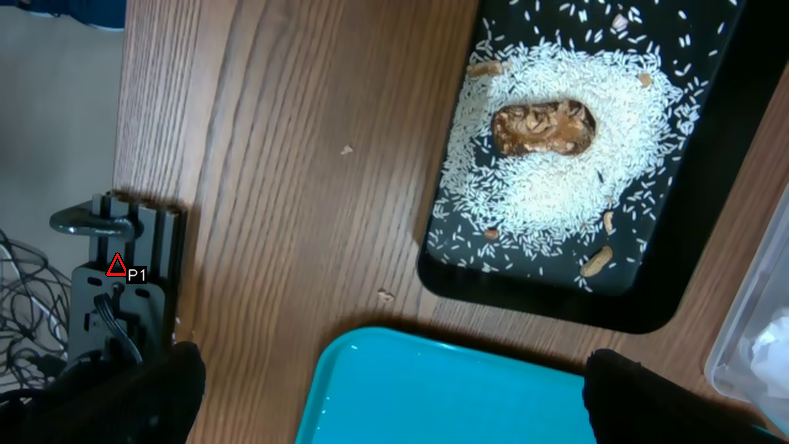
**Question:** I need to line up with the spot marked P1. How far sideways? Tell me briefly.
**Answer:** Estimate: 0.207 m to the left.

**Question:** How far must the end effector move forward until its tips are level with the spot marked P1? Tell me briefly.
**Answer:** 0.180 m more.

